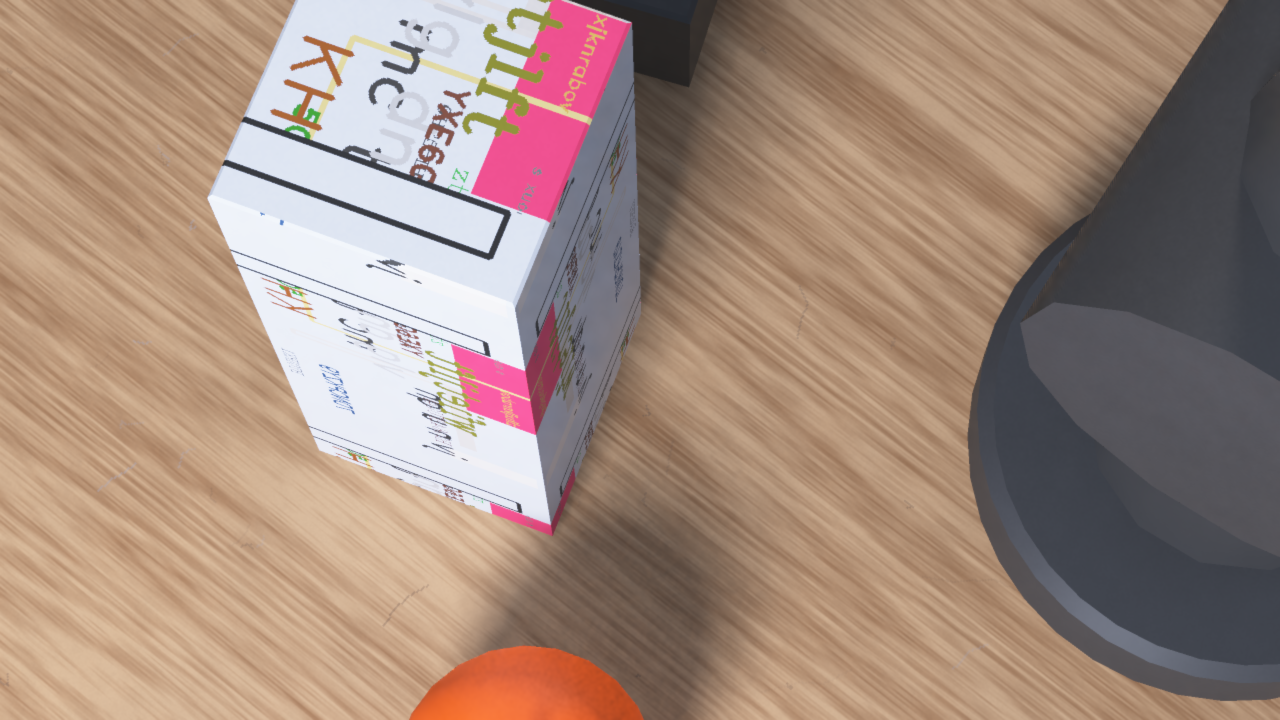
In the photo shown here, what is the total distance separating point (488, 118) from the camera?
24.84 inches

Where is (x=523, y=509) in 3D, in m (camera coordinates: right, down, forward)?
(-0.032, 0.041, 0.801)

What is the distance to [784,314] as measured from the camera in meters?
0.839

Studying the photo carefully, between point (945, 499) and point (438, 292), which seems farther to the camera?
point (945, 499)

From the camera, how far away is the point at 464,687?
0.754 meters

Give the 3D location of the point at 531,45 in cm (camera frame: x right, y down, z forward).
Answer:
(-2.3, -6.8, 63.6)

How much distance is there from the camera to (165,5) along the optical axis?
86.8 cm

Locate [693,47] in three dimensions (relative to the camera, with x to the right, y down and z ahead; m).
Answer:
(0.015, -0.089, 0.838)

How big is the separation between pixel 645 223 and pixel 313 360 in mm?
148

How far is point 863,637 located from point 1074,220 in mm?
137

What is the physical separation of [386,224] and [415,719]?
0.183m

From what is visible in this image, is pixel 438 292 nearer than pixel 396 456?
Yes

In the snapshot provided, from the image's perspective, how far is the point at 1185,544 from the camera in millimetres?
775

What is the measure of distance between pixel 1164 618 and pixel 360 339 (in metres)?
0.232

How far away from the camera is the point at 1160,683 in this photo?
79.6 centimetres

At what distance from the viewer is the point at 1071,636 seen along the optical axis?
31.50 inches

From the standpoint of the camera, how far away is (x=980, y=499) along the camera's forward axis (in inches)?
31.87

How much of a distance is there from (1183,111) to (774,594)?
0.762ft

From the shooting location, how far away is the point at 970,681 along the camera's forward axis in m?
0.808

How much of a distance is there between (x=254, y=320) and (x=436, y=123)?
0.730 ft
